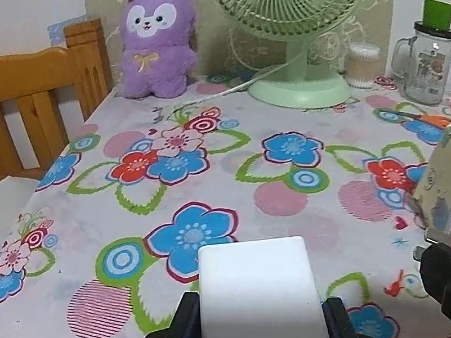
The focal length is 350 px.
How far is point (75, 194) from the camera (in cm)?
35.3
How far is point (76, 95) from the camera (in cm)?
62.4
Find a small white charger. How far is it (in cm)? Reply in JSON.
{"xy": [259, 305], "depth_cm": 10.5}
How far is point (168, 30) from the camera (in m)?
0.490
